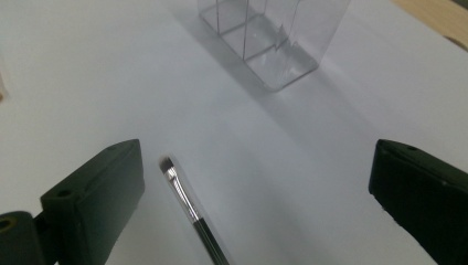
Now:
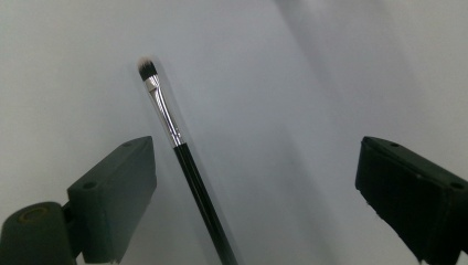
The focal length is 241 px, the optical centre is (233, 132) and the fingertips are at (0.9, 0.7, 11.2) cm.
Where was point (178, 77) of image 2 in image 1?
[190, 166]
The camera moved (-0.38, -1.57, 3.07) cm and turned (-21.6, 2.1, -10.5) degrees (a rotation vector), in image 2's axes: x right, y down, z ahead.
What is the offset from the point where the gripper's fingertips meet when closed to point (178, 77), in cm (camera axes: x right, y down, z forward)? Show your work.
Match in image 1: (190, 166)
Lens distortion: small
Corrected for the turn = (190, 166) rotated by (21.6, -2.1, 10.5) degrees = (182, 65)
Parallax in y = 65 − 77 = -12 px
Pixels from centre = 65 − 132 = -67 px
Depth = (focal length × move down − pixels from centre × move ahead) ÷ parallax = (241 × (-1.57) − (-67) × 3.07) ÷ (-12) = (-378.37 − (-205.69)) ÷ (-12) = -172.68 ÷ (-12) = 14.4 cm
Right of the camera = (x − centre x) × depth ÷ focal length = (178 − 233) × 14.4 ÷ 241 = -3.3 cm
Down from the camera = (y − centre y) × depth ÷ focal length = (77 − 132) × 14.4 ÷ 241 = -3.3 cm
From the fingertips = (right, down, depth) − fingertips = (-3.3, -3.3, 14.4) − (0.9, 0.7, 11.2) = (-4.2, -4.0, 3.2) cm
Between the fingers? no
